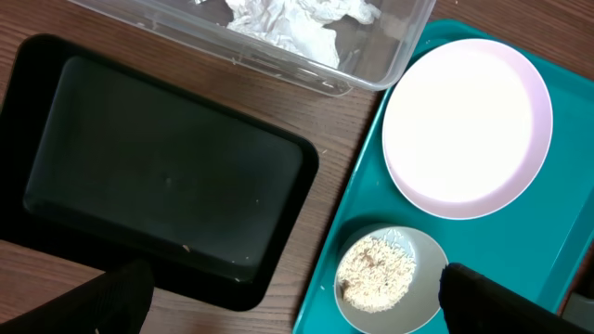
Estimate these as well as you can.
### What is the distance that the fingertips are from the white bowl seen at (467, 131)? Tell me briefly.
roughly 30.8 cm

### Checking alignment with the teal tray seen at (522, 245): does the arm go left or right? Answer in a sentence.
The answer is right.

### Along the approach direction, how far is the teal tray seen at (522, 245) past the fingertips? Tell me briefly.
21.5 cm forward.

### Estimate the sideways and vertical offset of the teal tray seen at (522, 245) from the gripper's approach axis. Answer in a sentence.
You'd move 27.4 cm right and 17.3 cm down.

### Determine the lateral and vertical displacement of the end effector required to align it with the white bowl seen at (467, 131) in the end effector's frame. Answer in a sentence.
Shift 18.6 cm right and 3.7 cm down.

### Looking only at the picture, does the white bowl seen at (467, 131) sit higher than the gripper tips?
Yes.

